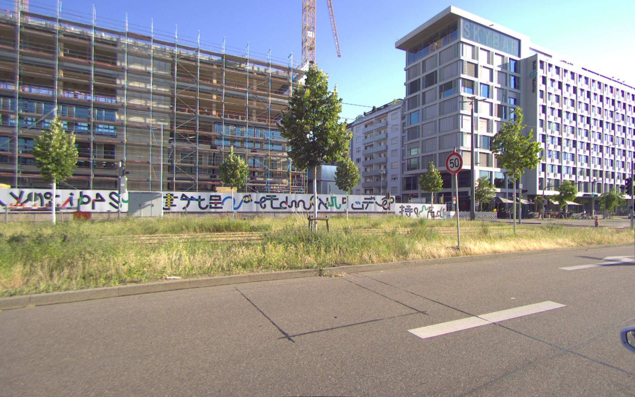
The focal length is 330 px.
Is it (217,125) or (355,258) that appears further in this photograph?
(217,125)

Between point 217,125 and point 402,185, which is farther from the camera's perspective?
point 402,185

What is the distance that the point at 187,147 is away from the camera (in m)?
40.8

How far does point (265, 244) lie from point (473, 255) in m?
5.50

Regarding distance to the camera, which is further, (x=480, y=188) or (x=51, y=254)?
(x=480, y=188)

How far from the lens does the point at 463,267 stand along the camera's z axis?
7.39m

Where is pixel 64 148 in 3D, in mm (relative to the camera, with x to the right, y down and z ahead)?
(-15078, -2976, 19224)

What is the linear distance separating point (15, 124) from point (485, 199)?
6369cm

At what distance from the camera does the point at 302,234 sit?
9.25 meters

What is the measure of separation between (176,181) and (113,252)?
3697 centimetres

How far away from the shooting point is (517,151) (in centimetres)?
1435

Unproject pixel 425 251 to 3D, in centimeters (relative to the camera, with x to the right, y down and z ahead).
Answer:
(282, 128, 867)

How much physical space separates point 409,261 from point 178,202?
3159 cm

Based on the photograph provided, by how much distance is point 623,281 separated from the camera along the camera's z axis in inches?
252

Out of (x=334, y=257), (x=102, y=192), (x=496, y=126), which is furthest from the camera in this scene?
(x=102, y=192)

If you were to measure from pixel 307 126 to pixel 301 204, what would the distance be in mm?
28421

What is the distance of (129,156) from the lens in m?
38.5

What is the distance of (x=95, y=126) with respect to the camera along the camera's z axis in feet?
121

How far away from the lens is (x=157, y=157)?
131 feet

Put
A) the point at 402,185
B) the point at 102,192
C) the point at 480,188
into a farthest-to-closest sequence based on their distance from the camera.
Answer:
the point at 402,185, the point at 480,188, the point at 102,192

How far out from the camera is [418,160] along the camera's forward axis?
65.7 m

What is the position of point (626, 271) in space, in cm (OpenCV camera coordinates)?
(689, 153, 732)

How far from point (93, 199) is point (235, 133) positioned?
17.5 m
